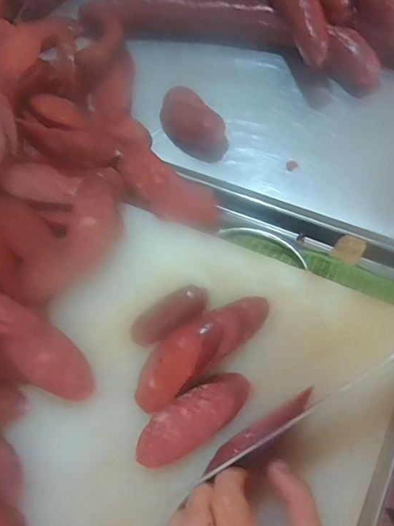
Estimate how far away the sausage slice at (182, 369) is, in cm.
35.2
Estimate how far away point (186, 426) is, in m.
0.341
